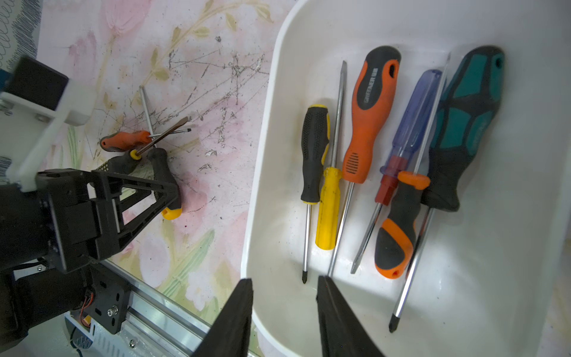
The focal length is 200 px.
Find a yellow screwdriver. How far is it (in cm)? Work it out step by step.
Pixel: (326, 237)
Opposite edges: (324, 249), (346, 62)
Size in the image = √((346 - 324)² + (249 - 62)²) = 188 px
True size ≈ 16.3 cm
Depth = focal length × true size / size in the image = 200 × 16.3 / 188 = 17.3 cm
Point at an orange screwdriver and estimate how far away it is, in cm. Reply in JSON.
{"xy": [375, 87], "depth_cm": 15.3}
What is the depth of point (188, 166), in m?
0.26
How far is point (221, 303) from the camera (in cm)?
23.9
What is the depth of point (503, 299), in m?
0.11
